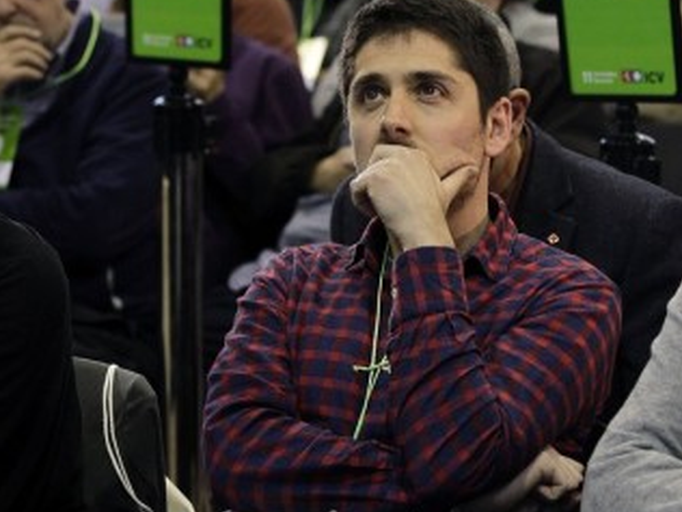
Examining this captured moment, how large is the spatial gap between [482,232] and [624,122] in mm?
1680

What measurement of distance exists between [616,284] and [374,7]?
2.45 ft

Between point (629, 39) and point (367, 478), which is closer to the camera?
point (367, 478)

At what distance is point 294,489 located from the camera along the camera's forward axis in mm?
6753

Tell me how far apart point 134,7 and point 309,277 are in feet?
9.25

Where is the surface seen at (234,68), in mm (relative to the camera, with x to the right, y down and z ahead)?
(-272, -478, 12040)

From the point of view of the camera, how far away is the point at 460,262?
6.78 meters

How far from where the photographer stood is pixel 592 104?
1048 centimetres

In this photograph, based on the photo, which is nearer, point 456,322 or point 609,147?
point 456,322

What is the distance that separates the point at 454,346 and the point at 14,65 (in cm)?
436

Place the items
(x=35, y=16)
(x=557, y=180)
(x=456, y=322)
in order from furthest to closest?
(x=35, y=16)
(x=557, y=180)
(x=456, y=322)

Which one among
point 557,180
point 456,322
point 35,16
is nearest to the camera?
point 456,322

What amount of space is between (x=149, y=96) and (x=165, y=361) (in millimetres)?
893

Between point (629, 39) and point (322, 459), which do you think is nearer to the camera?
point (322, 459)

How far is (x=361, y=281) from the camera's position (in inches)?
279

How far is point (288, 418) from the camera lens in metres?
6.87

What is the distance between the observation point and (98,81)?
1086cm

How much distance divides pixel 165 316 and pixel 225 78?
72.8 inches

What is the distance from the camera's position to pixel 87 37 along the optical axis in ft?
36.1

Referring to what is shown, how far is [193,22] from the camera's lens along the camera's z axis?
981 centimetres

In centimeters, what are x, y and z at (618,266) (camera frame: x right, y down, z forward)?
(45, 2, 776)

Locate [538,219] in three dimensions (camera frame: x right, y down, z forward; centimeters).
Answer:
(33, -6, 780)

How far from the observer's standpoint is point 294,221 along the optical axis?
11.3 m
